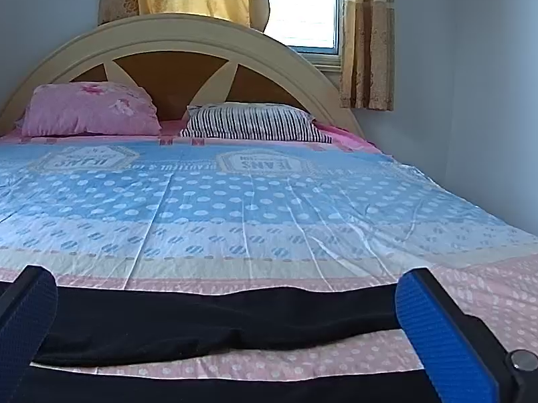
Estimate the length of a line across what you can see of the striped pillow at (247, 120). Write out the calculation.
Real span ≈ 55.6 cm
Opposite edges: (187, 119), (313, 123)
Apparent span = √((313 − 187)² + (123 − 119)²) = 126 px
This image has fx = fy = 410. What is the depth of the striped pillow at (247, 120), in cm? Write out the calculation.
Distance = focal length × real span / apparent span = 410 × 55.6 / 126 = 180.9 cm
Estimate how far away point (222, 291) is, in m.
0.567
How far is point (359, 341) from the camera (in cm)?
43.1
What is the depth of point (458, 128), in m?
2.059
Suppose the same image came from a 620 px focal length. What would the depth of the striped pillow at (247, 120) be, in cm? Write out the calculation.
Distance = focal length × real span / apparent span = 620 × 55.6 / 126 = 273.6 cm
